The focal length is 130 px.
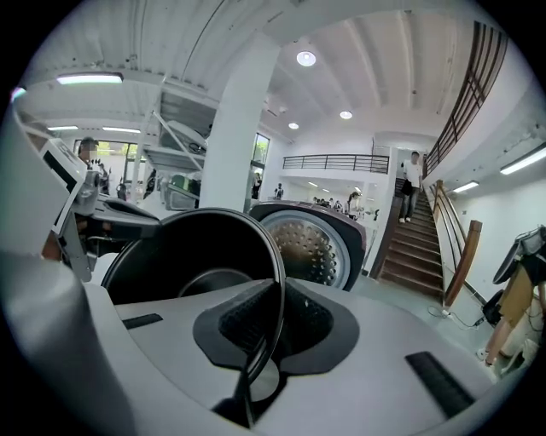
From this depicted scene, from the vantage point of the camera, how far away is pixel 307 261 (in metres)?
0.247

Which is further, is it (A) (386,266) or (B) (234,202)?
(A) (386,266)

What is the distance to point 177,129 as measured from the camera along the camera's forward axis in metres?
0.635

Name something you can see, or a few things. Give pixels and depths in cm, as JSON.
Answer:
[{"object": "pot", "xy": [196, 264], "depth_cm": 16.0}]

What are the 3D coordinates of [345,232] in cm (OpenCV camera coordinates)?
(10.9, 2.6, 19.8)

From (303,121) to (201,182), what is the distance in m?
7.008

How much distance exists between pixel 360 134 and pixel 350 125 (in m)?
0.647

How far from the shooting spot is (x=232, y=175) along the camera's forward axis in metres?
0.746

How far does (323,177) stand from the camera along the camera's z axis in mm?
5818

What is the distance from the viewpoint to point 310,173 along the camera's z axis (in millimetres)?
6190

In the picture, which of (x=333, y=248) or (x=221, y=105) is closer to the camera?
(x=333, y=248)

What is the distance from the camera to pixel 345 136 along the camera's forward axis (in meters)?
4.854

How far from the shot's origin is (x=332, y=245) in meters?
0.218

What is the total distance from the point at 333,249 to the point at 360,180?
19.170 ft

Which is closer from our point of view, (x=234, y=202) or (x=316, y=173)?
(x=234, y=202)

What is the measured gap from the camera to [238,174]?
771 mm

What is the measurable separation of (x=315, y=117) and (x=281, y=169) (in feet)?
10.897

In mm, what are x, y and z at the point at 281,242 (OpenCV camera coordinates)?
(3, 52, 263)
